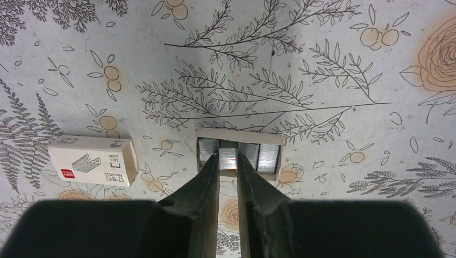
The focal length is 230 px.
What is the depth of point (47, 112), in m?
0.162
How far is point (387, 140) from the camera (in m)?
0.149
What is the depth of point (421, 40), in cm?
12.1
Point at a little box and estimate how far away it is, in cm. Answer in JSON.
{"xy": [92, 159], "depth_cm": 15.8}
